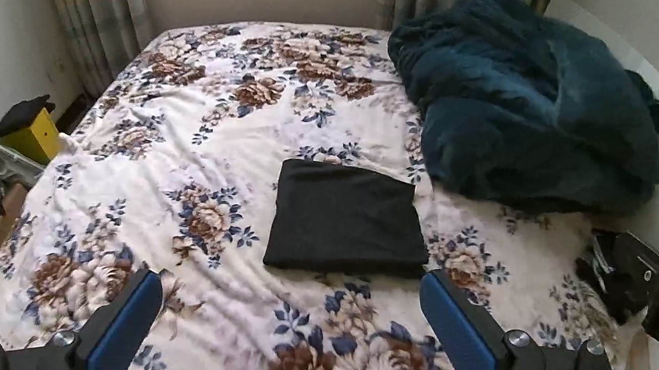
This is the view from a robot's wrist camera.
The horizontal direction the black garment at <339, 218> must move in the image to reach the dark teal cloth at <536, 121> is right.
In this shot, the vertical image direction of the dark teal cloth at <536, 121> with respect to the black garment at <339, 218> is up.
